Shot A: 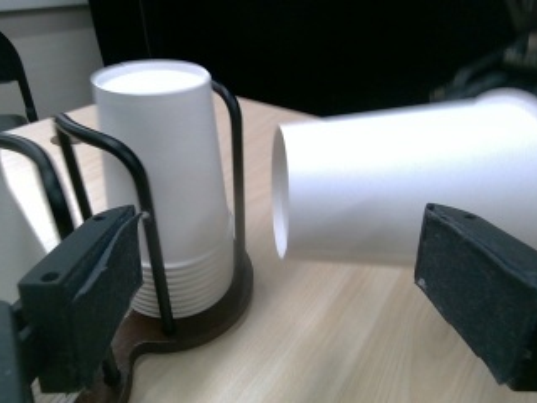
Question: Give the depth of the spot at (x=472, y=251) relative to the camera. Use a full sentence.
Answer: From where the picture was taken, the spot at (x=472, y=251) is about 0.077m away.

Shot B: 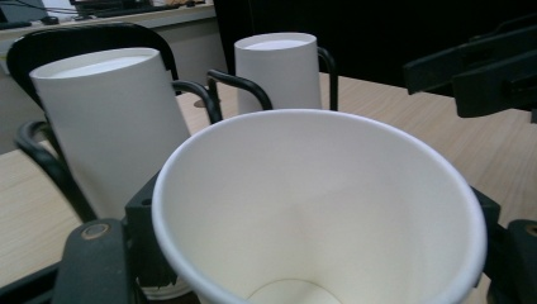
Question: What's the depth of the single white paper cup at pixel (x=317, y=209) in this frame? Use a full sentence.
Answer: The camera is separated from the single white paper cup at pixel (x=317, y=209) by 0.114m.

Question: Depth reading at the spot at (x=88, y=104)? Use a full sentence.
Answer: The distance between the lens and the spot at (x=88, y=104) is 0.115m.

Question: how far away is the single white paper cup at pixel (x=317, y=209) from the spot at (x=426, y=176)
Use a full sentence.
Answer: Measured in 3D, the distance from the spot at (x=426, y=176) to the single white paper cup at pixel (x=317, y=209) is 0.046m.

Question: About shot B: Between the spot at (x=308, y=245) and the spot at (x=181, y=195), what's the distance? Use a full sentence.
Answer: The distance separating the spot at (x=308, y=245) and the spot at (x=181, y=195) is roughly 0.069m.

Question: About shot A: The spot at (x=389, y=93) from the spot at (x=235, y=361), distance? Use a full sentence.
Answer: The straight-line distance between the spot at (x=389, y=93) and the spot at (x=235, y=361) is 1.018m.

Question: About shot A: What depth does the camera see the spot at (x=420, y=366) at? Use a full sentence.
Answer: From the look of it, the spot at (x=420, y=366) is 0.213m from the camera.

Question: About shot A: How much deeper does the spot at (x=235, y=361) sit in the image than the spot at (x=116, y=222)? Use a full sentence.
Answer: Depth-wise, the spot at (x=235, y=361) exceeds the spot at (x=116, y=222) by 0.125m.

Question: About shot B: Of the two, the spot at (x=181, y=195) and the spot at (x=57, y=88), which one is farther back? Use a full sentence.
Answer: Between the spot at (x=181, y=195) and the spot at (x=57, y=88), the greater distance from the camera belongs to the spot at (x=57, y=88).

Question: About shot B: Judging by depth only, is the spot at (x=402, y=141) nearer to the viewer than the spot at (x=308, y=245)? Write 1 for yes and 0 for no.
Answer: 1

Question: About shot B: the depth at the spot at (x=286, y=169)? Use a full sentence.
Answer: The spot at (x=286, y=169) lies at roughly 0.106m from the camera.

